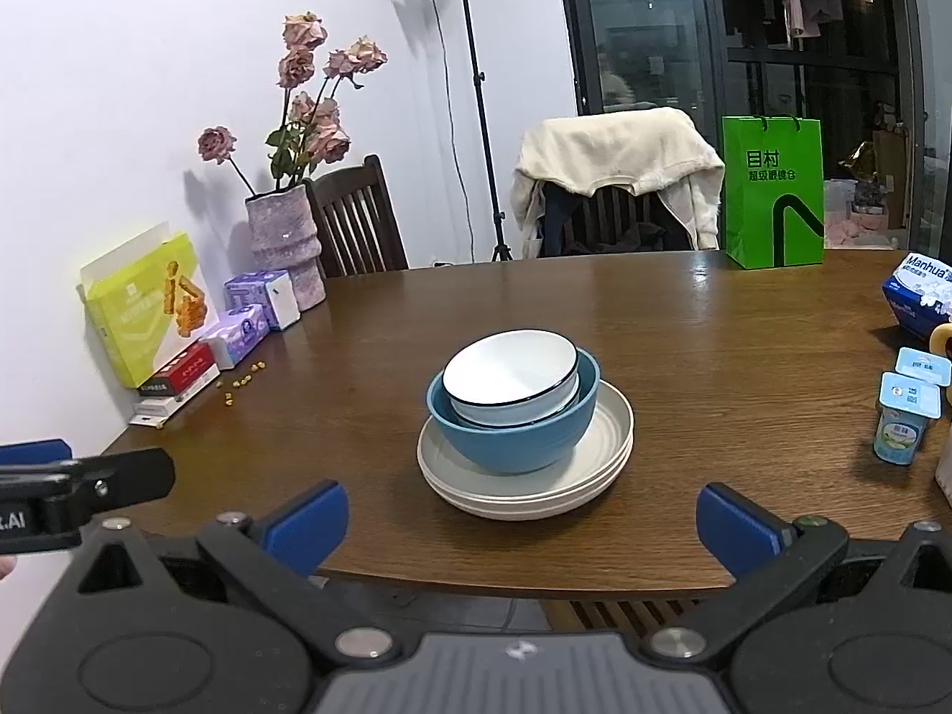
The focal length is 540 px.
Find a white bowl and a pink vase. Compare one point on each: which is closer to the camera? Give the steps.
White bowl: at (508, 368), depth ≈ 46.1 cm
Pink vase: at (284, 238), depth ≈ 93.4 cm
Compare the depths: 46.1 < 93.4
Answer: white bowl
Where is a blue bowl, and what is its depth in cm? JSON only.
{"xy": [516, 450], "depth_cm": 41.9}
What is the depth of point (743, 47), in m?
3.055
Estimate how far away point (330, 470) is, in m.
0.542
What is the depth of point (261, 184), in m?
1.044
